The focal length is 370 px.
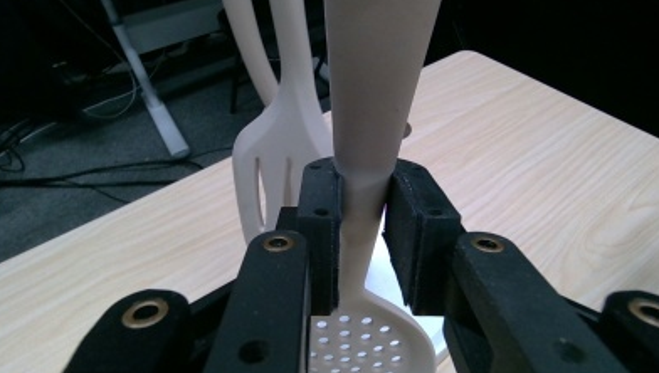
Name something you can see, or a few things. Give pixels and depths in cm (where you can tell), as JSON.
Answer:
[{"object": "spatula", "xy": [271, 147], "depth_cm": 18.3}, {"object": "holed bowl", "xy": [360, 345]}]

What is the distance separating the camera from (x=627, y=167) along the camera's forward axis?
425 mm

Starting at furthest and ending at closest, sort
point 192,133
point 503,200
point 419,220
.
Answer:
point 192,133
point 503,200
point 419,220

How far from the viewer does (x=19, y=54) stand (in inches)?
47.90

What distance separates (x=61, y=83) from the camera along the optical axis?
130.1 cm

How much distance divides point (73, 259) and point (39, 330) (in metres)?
0.072

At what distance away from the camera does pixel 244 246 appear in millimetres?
373

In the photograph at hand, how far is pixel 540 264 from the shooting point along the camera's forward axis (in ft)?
1.131

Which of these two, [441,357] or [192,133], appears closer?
[441,357]

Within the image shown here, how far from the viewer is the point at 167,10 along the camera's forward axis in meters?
1.444

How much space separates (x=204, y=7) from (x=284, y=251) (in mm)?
1667

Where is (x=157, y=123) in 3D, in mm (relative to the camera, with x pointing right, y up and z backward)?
(-707, 259, -1504)

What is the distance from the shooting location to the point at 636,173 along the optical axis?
1.369ft

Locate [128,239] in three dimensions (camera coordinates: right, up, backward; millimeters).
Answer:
(-212, -56, -385)

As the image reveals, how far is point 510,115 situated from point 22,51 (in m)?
1.472

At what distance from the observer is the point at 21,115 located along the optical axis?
1473 millimetres

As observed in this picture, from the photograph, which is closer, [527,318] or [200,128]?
[527,318]

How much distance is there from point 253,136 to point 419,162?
298mm
